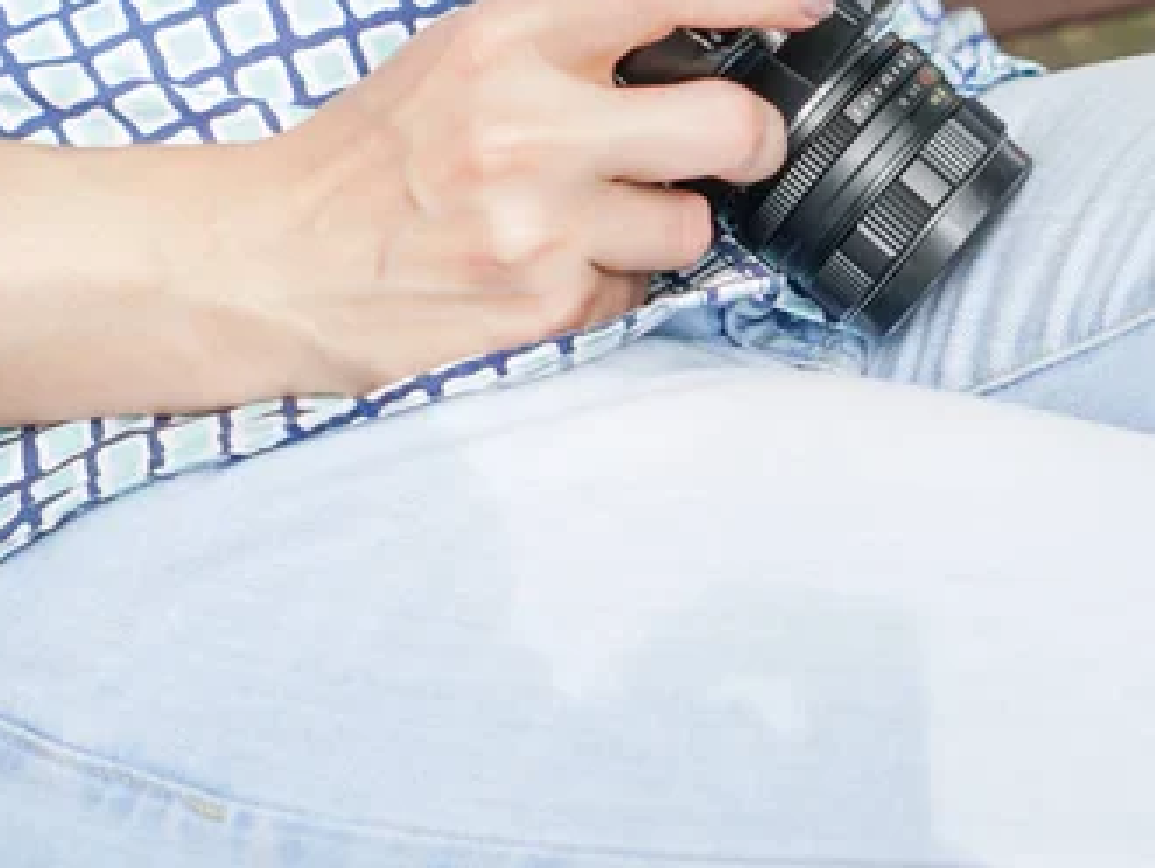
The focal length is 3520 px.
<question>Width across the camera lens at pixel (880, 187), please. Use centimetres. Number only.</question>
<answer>6.0</answer>
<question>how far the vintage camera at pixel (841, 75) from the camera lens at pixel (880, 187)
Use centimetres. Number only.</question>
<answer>2.8</answer>
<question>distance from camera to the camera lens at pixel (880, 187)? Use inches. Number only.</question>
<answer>33.1</answer>
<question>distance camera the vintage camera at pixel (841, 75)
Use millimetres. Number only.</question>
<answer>840</answer>
